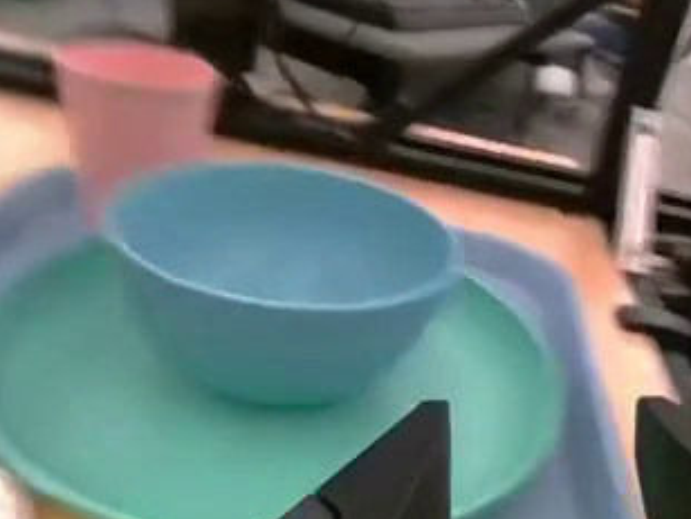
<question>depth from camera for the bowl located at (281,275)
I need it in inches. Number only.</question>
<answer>15.2</answer>
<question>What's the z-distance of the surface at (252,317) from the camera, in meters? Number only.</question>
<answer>0.264</answer>
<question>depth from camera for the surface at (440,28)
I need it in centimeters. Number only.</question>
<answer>102.6</answer>
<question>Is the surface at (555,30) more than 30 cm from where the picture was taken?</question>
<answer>Yes</answer>
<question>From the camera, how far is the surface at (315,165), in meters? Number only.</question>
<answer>0.654</answer>
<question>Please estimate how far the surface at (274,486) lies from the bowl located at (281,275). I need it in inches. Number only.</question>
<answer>5.0</answer>
